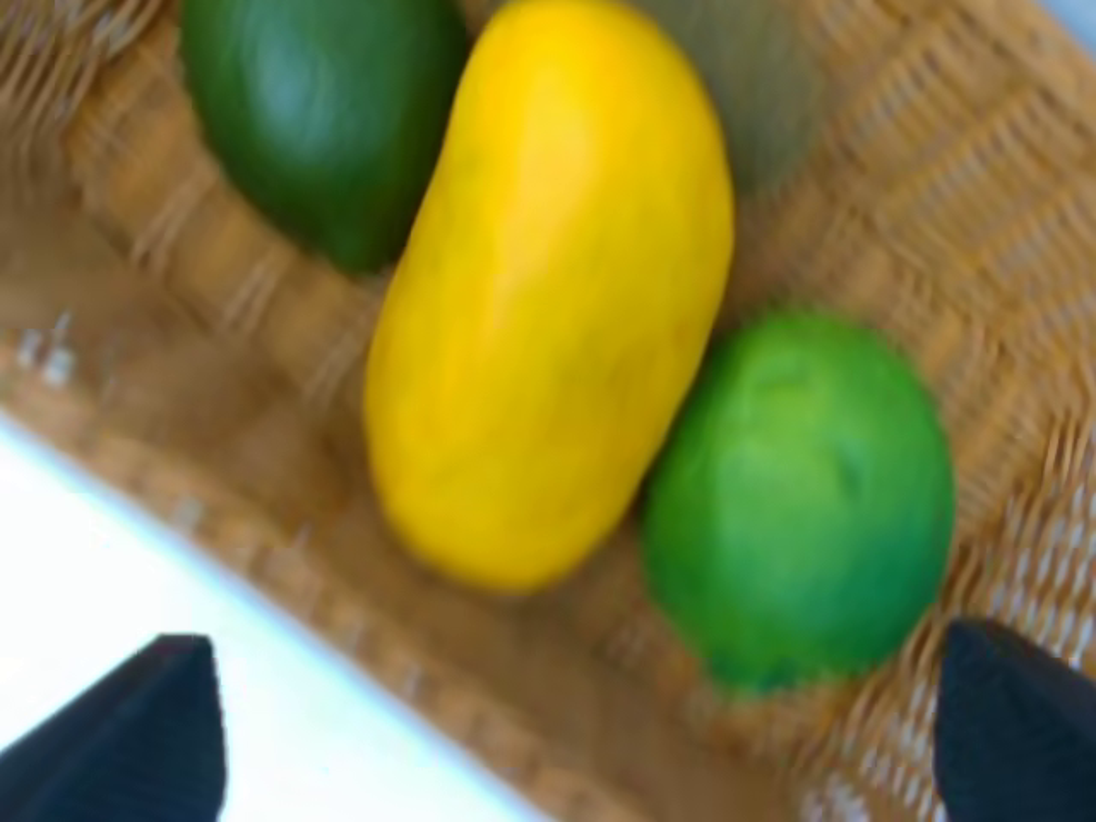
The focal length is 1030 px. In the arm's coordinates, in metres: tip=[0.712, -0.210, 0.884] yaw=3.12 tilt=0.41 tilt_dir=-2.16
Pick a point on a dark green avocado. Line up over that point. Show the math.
Dark green avocado: pixel (327, 112)
Spot straight below the gripper: (471, 553)
Offset right in the image ≈ -0.026 m
Offset up in the image ≈ 0.084 m
Image right, in the arm's axes = (cos(yaw), sin(yaw)) = (cos(3.12), sin(3.12)) = (-1.000, 0.022)
Image up, in the arm's axes = (-sin(yaw), cos(yaw)) = (-0.022, -1.000)
Move = offset right × image right + offset up × image up = -0.026 × (-1.000, 0.022) + 0.084 × (-0.022, -1.000) = (0.024, -0.085) m
New position = tip + move = (0.712, -0.210) + (0.024, -0.085) = (0.736, -0.295) m
Length of the move = √(0.024² + (-0.085)²) = 0.088 m
Lined up before the move (within 0.02 m)? 0.088 ≥ 0.02, so no
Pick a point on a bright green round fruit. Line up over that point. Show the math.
Bright green round fruit: pixel (804, 497)
Spot straight below the gripper: (471, 553)
Offset right in the image ≈ 0.065 m
Offset up in the image ≈ 0.010 m
Image right, in the arm's axes = (cos(yaw), sin(yaw)) = (cos(3.12), sin(3.12)) = (-1.000, 0.022)
Image up, in the arm's axes = (-sin(yaw), cos(yaw)) = (-0.022, -1.000)
Move = offset right × image right + offset up × image up = 0.065 × (-1.000, 0.022) + 0.010 × (-0.022, -1.000) = (-0.065, -0.009) m
New position = tip + move = (0.712, -0.210) + (-0.065, -0.009) = (0.647, -0.219) m
Length of the move = √((-0.065)² + (-0.009)²) = 0.066 m
Lined up before the move (within 0.02 m)? 0.066 ≥ 0.02, so no
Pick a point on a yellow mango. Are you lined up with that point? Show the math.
Yellow mango: pixel (548, 291)
Spot straight below the gripper: (471, 553)
Offset right in the image ≈ 0.012 m
Offset up in the image ≈ 0.050 m
Image right, in the arm's axes = (cos(yaw), sin(yaw)) = (cos(3.12), sin(3.12)) = (-1.000, 0.022)
Image up, in the arm's axes = (-sin(yaw), cos(yaw)) = (-0.022, -1.000)
Move = offset right × image right + offset up × image up = 0.012 × (-1.000, 0.022) + 0.050 × (-0.022, -1.000) = (-0.013, -0.050) m
New position = tip + move = (0.712, -0.210) + (-0.013, -0.050) = (0.699, -0.260) m
Length of the move = √((-0.013)² + (-0.050)²) = 0.052 m
Lined up (within 0.02 m)? 0.052 ≥ 0.02, so no
